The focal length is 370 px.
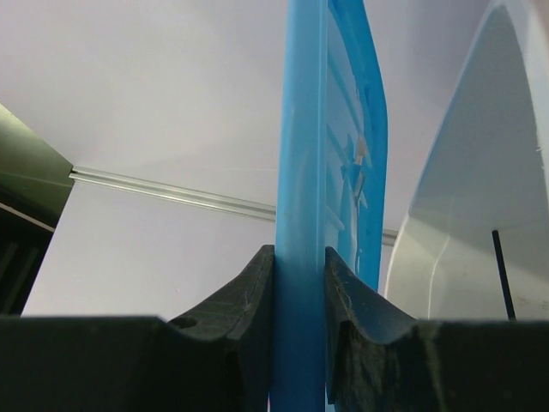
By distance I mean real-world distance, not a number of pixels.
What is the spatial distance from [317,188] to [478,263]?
325 millimetres

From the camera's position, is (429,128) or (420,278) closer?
(420,278)

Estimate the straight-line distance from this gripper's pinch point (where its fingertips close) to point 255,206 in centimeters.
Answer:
71.1

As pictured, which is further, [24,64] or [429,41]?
[24,64]

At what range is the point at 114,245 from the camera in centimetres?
89.1

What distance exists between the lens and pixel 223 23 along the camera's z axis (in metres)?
0.396

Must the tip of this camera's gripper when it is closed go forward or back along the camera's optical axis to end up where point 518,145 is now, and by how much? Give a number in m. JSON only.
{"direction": "forward", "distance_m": 0.113}

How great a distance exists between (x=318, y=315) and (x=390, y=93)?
0.348 m

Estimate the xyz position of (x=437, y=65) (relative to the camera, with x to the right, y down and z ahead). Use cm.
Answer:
(15.8, -13.6, 34.7)

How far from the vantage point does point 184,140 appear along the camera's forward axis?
664 mm

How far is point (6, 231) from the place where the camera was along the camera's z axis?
203.8 centimetres

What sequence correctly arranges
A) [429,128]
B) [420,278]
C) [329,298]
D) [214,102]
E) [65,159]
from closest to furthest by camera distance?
1. [329,298]
2. [420,278]
3. [429,128]
4. [214,102]
5. [65,159]

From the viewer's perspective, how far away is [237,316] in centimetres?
8.0

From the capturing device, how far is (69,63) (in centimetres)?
54.3

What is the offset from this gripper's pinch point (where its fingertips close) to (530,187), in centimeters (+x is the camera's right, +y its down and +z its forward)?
(19.8, -3.5, 13.7)

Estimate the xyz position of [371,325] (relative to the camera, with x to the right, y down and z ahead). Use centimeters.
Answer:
(1.9, 2.3, 7.1)

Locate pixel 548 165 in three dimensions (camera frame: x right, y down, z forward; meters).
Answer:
(0.080, -0.012, 0.102)

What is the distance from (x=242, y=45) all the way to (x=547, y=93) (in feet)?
1.166

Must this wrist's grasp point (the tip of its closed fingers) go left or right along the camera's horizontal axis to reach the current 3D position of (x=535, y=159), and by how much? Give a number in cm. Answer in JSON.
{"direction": "right", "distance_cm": 18.8}

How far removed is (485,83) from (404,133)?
8.83 inches

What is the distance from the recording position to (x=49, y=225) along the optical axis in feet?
7.108

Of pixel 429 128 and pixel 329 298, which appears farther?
pixel 429 128

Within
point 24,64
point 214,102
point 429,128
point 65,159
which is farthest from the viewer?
point 65,159

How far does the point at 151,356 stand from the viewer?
38 millimetres

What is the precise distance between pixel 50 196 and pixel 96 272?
0.992m

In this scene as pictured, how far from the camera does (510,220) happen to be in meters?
0.319
